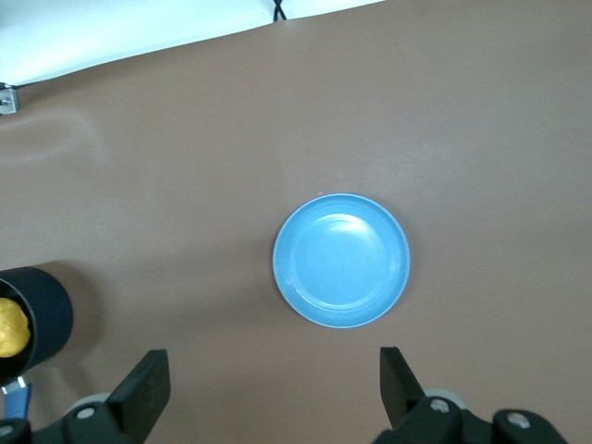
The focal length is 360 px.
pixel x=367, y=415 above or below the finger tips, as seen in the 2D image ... Below.
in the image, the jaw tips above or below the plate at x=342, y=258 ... Below.
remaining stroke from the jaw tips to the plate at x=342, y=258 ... 368 mm.
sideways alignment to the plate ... 80 mm right.
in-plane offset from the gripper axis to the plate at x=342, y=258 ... 80 mm right / 35 mm down.
